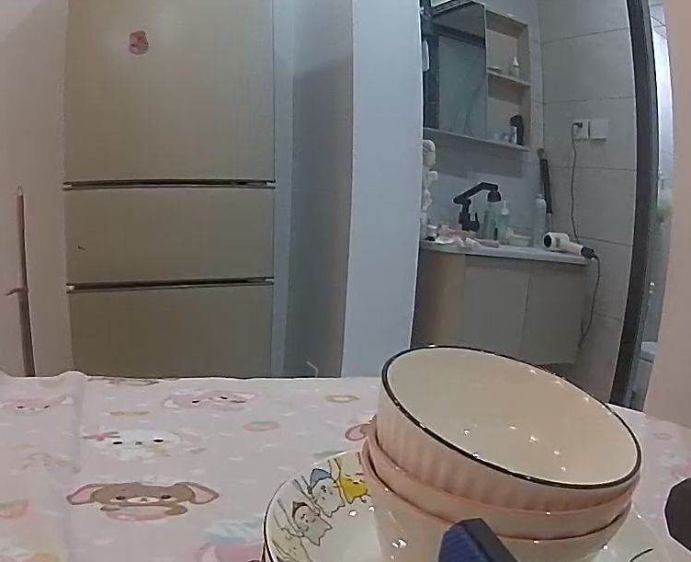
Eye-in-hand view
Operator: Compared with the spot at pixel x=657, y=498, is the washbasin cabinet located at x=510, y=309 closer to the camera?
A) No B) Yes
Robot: A
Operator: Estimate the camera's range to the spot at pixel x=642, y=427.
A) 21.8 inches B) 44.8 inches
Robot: A
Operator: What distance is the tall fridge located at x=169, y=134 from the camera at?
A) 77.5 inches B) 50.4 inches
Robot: B
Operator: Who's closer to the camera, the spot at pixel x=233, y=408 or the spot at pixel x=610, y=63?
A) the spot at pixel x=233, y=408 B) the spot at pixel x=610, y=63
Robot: A
